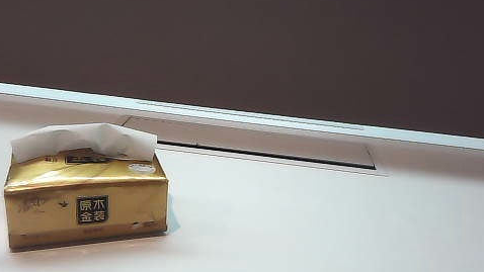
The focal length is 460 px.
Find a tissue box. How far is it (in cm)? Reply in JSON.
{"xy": [70, 197], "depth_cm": 39.0}
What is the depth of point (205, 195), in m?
0.52
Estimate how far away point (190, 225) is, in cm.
45.5
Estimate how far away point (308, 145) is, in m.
0.69
